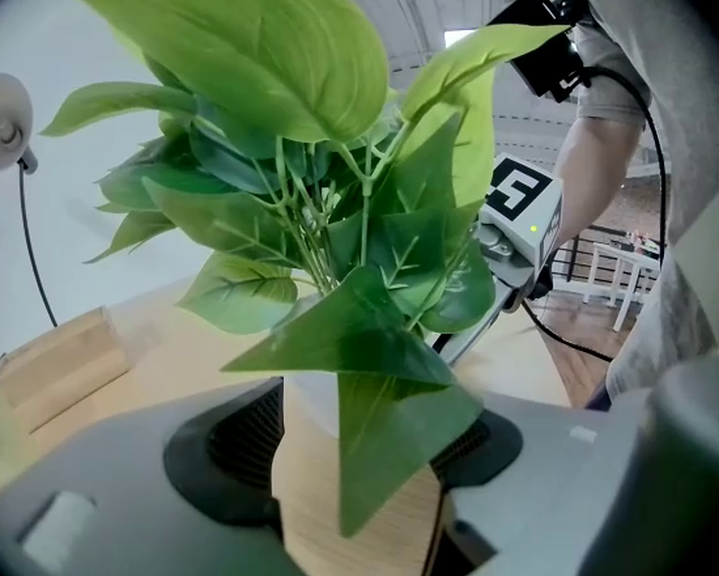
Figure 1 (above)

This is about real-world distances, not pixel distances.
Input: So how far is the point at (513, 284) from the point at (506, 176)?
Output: 8.7 centimetres.
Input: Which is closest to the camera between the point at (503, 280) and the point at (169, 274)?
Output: The point at (503, 280).
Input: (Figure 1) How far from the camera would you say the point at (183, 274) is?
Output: 58.4 centimetres.
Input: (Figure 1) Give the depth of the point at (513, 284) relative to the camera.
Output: 12.4 centimetres.
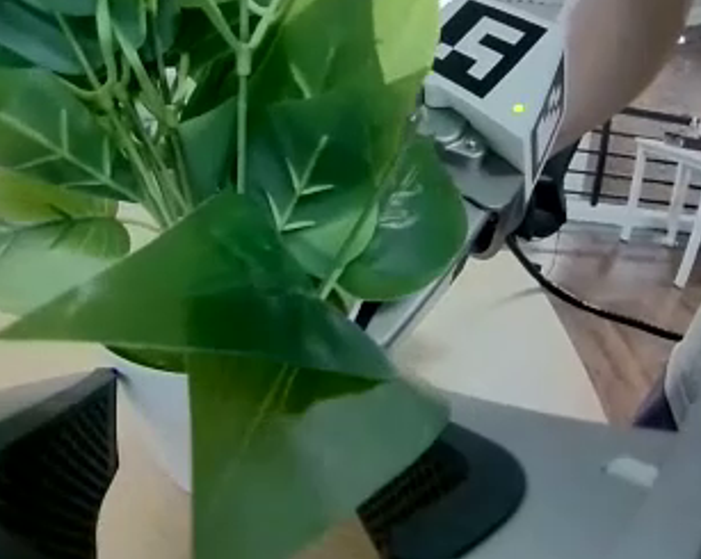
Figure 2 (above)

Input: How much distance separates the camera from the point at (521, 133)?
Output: 13.8 centimetres.
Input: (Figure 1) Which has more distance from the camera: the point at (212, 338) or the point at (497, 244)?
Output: The point at (212, 338).
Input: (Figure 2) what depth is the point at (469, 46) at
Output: 14.7 centimetres.
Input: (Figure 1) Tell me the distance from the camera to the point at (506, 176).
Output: 12.7 centimetres.
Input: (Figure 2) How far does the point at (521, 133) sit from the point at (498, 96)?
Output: 1.9 centimetres.
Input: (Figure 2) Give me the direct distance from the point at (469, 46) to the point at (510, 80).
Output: 2.6 centimetres.
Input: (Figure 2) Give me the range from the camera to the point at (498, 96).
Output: 14.1 centimetres.
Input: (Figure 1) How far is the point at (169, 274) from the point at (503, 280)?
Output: 88.6 centimetres.
